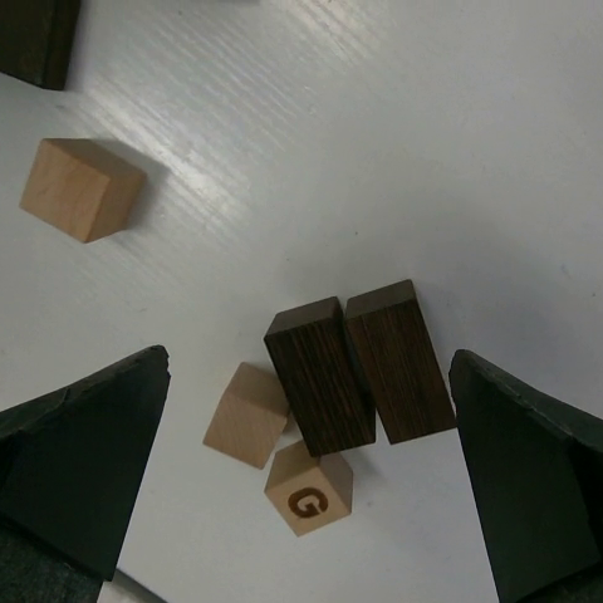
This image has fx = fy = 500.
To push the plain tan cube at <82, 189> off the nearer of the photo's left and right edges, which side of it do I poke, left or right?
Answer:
Right.
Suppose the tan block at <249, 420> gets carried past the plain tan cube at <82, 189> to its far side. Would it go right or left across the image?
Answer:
Left.
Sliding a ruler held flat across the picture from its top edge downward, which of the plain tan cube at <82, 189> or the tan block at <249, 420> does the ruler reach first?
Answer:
The plain tan cube.
